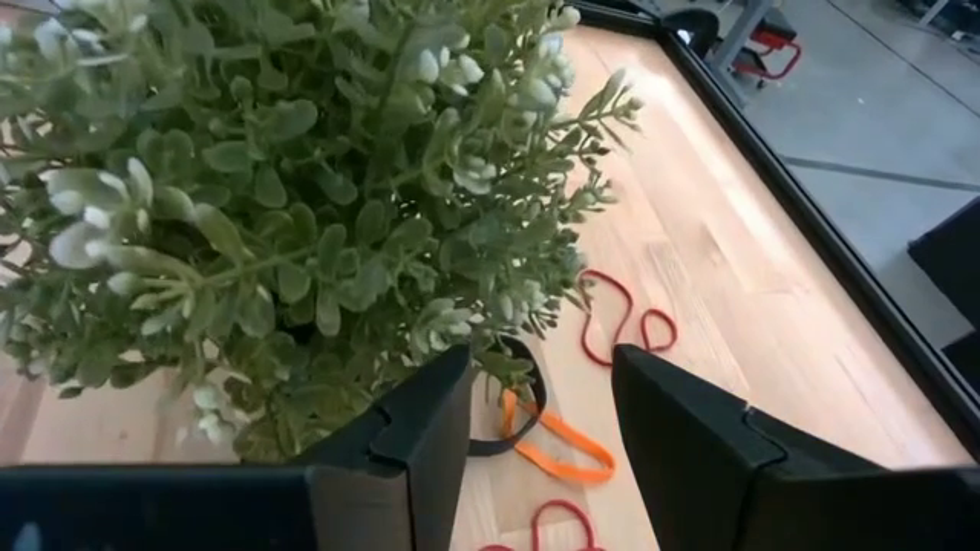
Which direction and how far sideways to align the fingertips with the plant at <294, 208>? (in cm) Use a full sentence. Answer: The TCP must translate sideways to align with the plant at <294, 208>, by 4.6 centimetres to the left.
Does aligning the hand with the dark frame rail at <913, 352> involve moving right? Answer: yes
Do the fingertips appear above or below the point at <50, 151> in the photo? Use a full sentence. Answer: In the photo, the fingertips are below the point at <50, 151>.
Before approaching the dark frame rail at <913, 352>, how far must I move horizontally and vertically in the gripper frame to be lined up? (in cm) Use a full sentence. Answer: The alignment correction needed for the dark frame rail at <913, 352> in the gripper's own frame is 31.1 centimetres to the right and 12.9 centimetres down.
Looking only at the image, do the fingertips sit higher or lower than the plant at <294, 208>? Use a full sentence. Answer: The fingertips are lower in the image.
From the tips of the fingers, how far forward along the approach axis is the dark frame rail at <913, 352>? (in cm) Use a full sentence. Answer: The approach depth from the fingertips to the dark frame rail at <913, 352> is about 23.6 centimetres.
